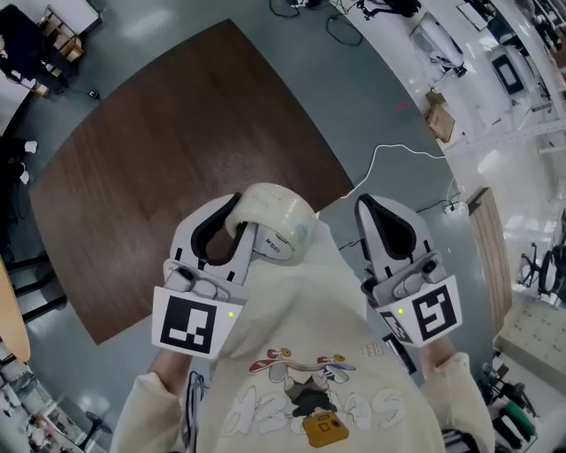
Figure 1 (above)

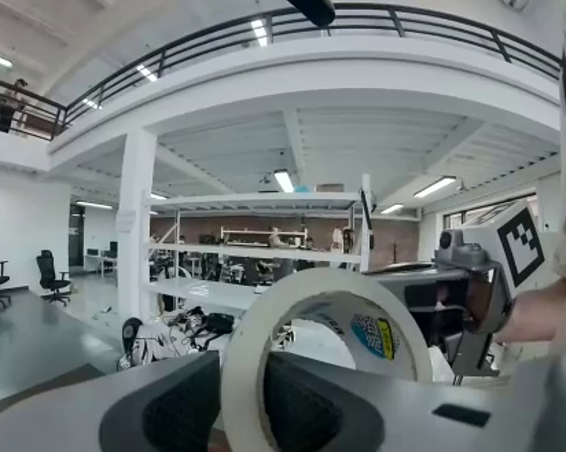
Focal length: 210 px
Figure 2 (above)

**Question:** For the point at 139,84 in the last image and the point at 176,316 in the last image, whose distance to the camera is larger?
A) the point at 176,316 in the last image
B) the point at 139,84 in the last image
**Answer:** B)

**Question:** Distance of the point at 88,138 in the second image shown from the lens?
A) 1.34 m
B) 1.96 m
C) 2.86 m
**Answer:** B)

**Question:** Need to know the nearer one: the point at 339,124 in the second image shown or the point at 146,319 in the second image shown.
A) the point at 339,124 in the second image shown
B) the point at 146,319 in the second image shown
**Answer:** B)

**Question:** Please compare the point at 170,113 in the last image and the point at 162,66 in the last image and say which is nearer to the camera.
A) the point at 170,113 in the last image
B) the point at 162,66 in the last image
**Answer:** A)

